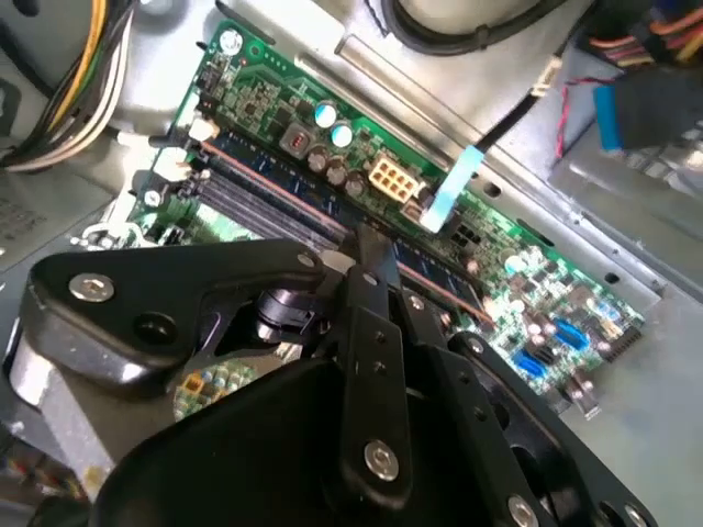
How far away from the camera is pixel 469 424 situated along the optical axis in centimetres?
7.8

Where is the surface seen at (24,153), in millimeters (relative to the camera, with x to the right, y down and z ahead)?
(-125, -42, 165)

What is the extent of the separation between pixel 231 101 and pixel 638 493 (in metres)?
0.243

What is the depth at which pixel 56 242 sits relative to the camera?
0.512 ft

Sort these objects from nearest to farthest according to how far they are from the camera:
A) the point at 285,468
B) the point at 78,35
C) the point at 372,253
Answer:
the point at 285,468 → the point at 372,253 → the point at 78,35

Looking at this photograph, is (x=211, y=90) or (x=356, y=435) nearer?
(x=356, y=435)

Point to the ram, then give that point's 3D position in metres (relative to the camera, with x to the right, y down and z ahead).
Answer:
(264,176), at (-0.033, -0.033, 0.163)

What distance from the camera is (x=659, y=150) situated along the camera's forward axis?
13.3 cm

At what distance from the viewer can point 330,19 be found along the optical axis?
6.41 inches

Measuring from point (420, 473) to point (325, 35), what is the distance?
156 mm

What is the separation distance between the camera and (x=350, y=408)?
2.76 inches

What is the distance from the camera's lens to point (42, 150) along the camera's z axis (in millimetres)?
167

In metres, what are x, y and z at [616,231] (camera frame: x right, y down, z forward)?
(0.093, -0.011, 0.151)

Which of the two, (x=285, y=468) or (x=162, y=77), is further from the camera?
(x=162, y=77)

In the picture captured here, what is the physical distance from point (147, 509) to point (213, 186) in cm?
14.9

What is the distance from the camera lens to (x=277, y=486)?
6.0cm

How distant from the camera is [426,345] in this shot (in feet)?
0.338
